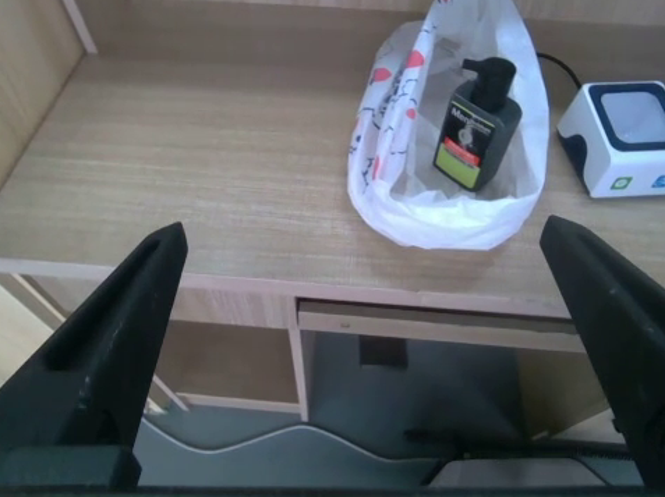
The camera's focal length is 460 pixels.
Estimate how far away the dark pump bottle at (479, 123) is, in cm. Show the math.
Actual size ≈ 12.5 cm
Edge pixels: (460, 182), (502, 58)
Apparent size = √((502 − 460)² + (182 − 58)²) = 131 px
Distance from the camera = focal length × actual size ÷ apparent size = 460 × 12.5 ÷ 131 = 43.9 cm
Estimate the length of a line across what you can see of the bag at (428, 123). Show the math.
Actual size ≈ 17.5 cm
Edge pixels: (357, 123), (548, 123)
Apparent size = 548 − 357 = 191 px
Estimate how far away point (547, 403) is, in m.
0.912
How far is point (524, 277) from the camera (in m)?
0.424
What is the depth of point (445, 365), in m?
1.067
